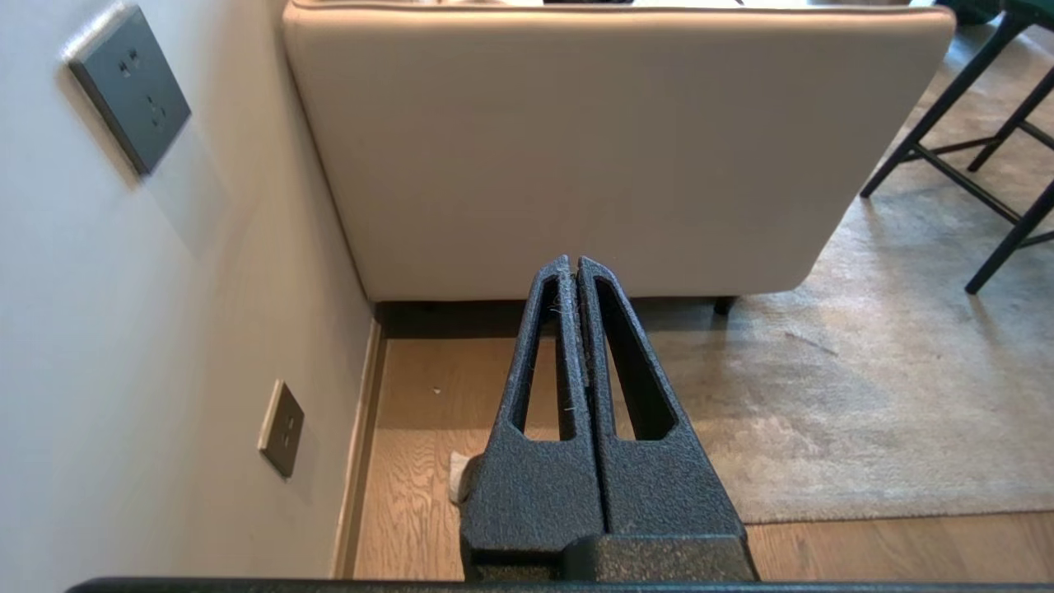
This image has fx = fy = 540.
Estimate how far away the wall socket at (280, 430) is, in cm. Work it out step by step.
Real size ≈ 8.7 cm
Edges: (273, 466), (290, 391)
Size in the image = √((290 - 273)² + (466 - 391)²) = 77 px
Distance = focal length × real size / size in the image = 540 × 8.7 / 77 = 61.0 cm
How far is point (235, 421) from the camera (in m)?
0.512
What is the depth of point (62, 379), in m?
0.306
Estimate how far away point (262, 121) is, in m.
0.575
